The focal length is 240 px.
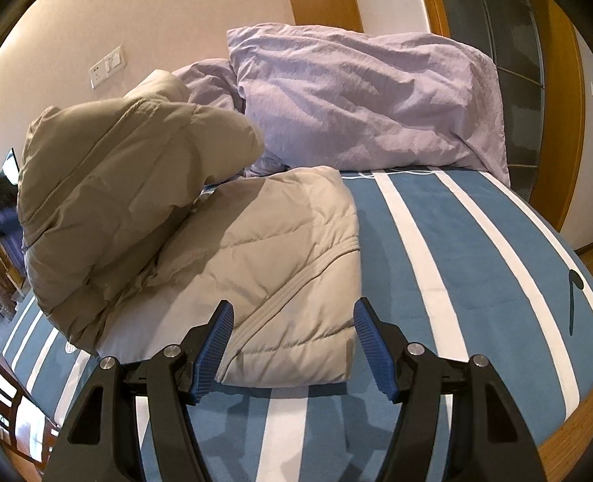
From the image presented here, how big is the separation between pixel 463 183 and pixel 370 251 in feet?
0.920

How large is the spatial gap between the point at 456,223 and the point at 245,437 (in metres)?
0.344

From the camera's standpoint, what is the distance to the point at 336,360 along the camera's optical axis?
0.131 m

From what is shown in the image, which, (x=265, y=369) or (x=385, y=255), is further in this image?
(x=385, y=255)

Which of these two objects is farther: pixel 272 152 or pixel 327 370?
pixel 272 152

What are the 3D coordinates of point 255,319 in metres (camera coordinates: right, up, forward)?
(-0.026, -0.049, 0.143)

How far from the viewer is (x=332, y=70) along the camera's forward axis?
0.353 metres

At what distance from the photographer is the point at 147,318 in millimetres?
148

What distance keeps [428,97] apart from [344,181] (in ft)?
0.833

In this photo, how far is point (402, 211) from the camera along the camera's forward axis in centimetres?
31.8

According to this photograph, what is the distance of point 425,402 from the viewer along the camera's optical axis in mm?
48

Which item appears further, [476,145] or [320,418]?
[476,145]

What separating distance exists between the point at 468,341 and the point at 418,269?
0.097 m

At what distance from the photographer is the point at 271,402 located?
0.149m

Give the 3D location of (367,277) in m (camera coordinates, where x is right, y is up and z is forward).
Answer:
(0.072, -0.038, 0.234)

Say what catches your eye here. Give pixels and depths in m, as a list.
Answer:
- striped bed [467,255]: 0.227 m

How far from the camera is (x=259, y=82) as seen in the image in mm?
417

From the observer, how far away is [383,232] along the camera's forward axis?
0.944 ft
